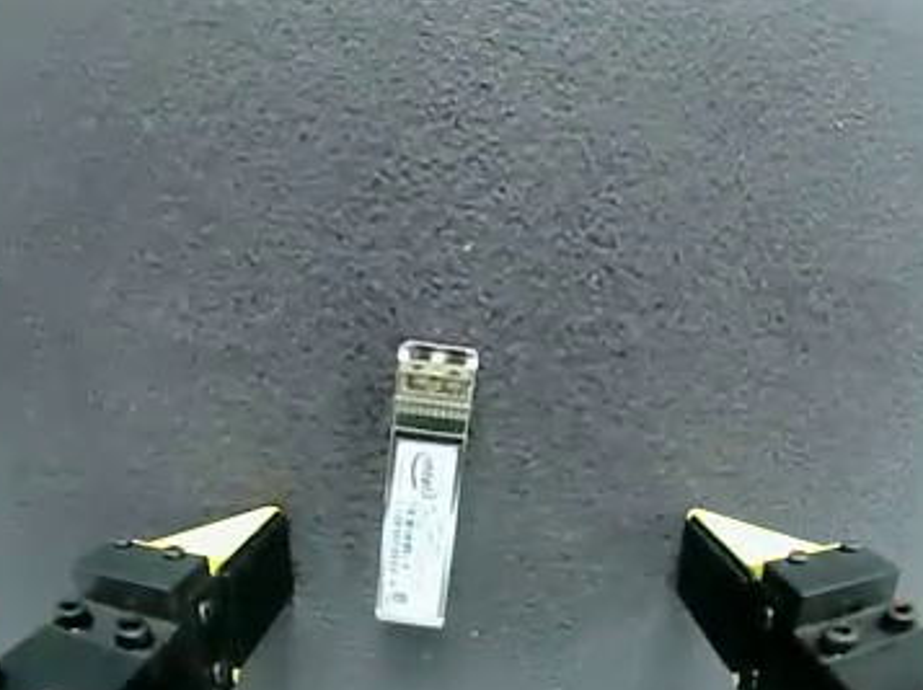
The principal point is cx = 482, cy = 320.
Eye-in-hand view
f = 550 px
Input: Please state where the optical module is relative to the camera as three numbers (x, y, z) in centimeters, using axes x forward, y left, z up.
Output: (9.4, 1.0, -3.7)
